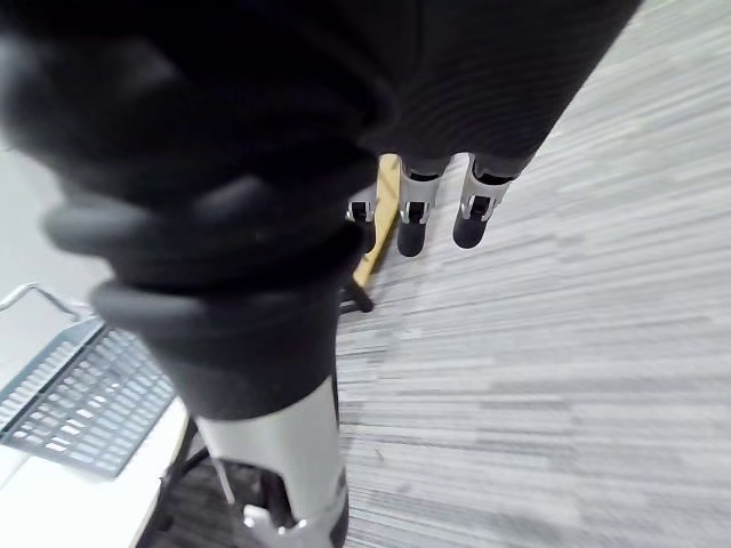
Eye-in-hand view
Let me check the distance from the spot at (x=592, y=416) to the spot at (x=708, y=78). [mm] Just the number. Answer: 1039
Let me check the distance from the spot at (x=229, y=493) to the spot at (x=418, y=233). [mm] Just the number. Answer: 134
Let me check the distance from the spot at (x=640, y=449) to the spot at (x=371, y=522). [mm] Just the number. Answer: 473
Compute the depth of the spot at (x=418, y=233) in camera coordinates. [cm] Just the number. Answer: 17.4
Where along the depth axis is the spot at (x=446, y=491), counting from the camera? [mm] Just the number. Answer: 626
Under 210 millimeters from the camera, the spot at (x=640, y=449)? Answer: nope
